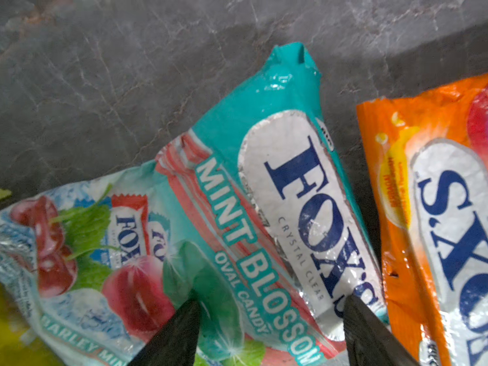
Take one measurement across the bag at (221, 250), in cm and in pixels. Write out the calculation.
Physical span ≈ 13.3 cm
Edge pixels: (53, 349), (345, 178)
Span in pixels = √((345 - 53)² + (349 - 178)²) = 338 px
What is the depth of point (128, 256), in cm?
8.4
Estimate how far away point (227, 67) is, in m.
0.100
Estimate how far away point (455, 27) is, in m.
0.095
